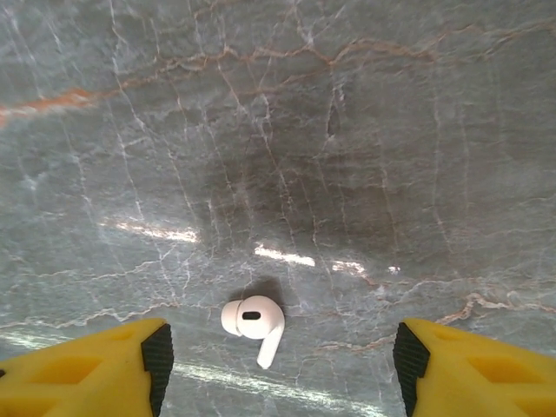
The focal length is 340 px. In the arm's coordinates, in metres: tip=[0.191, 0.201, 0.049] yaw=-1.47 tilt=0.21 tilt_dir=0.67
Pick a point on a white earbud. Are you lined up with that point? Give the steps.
White earbud: pixel (255, 317)
Going straight down, the gripper lands at: (293, 274)
Offset right in the image ≈ -0.012 m
Offset up in the image ≈ -0.011 m
Image right, in the arm's axes = (cos(yaw), sin(yaw)) = (cos(-1.47), sin(-1.47)) = (0.101, -0.995)
Image up, in the arm's axes = (-sin(yaw), cos(yaw)) = (0.995, 0.101)
Move = offset right * image right + offset up * image up = -0.012 * (0.101, -0.995) + (-0.011) * (0.995, 0.101) = (-0.012, 0.011) m
Target = tip + move = (0.191, 0.201) + (-0.012, 0.011) = (0.179, 0.212) m
Distance to move = sqrt((-0.012)^2 + 0.011^2) = 0.016 m
Lined up (within 0.02 m)? 0.016 < 0.02, so yes
